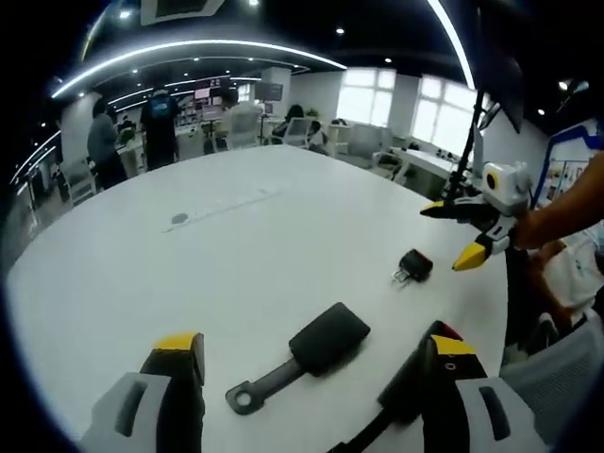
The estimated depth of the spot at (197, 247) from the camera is 0.285 m.
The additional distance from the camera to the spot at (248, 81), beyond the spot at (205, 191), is 3.603 m.
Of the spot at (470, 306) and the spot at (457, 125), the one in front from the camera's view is the spot at (470, 306).
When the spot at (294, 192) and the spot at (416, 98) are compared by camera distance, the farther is the spot at (416, 98).
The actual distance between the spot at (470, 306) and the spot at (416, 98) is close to 4.684 m.
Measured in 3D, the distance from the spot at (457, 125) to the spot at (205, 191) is 4.574 m.
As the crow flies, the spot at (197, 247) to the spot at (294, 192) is 0.277 m.
